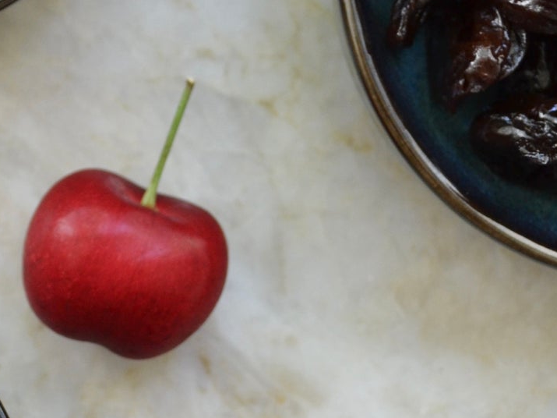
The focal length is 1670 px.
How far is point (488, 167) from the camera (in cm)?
23.5
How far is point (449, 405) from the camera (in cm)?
24.7
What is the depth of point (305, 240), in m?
0.246
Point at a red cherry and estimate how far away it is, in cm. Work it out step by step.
Location: (122, 260)
Opposite edges: (27, 236), (223, 284)
Size in the image = sqrt((223 - 27)^2 + (284 - 236)^2) = 202 px
Actual size ≈ 2.7 cm
Distance from the camera = focal length * actual size / size in the image = 1670 * 2.7 / 202 = 22.3 cm
